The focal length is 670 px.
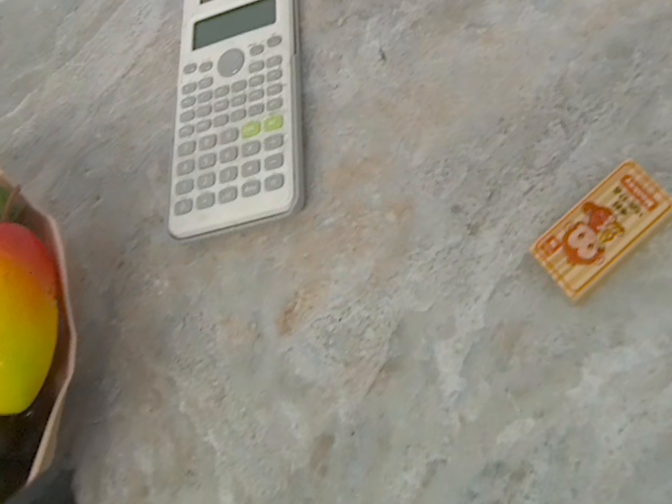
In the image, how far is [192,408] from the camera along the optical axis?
358mm

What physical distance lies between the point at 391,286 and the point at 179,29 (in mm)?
235

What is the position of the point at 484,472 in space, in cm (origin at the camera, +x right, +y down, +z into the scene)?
(6.3, 8.4, 29.1)

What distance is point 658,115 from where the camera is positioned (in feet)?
0.98

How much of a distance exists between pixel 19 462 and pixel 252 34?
0.777ft

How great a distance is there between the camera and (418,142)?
1.140ft

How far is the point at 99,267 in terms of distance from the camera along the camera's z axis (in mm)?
411

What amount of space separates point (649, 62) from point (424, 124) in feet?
0.39

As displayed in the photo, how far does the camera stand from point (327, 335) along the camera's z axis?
0.34 metres

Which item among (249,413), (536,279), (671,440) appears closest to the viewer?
(671,440)

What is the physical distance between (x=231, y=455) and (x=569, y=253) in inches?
7.16

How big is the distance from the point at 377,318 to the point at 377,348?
0.01 metres

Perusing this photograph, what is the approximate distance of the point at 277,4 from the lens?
0.40m

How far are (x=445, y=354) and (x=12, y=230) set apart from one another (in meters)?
0.21

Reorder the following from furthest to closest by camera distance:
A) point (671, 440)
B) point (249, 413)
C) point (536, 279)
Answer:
point (249, 413) → point (536, 279) → point (671, 440)

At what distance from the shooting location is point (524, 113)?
0.33m

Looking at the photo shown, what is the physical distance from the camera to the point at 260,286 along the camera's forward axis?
362mm

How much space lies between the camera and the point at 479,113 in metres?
0.34

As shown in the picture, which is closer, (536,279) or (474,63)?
(536,279)

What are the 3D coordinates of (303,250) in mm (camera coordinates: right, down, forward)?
(-16, -3, 357)

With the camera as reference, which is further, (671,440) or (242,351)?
(242,351)

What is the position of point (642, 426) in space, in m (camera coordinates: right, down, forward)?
(0.123, 0.064, 0.271)

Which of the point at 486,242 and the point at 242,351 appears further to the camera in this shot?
the point at 242,351
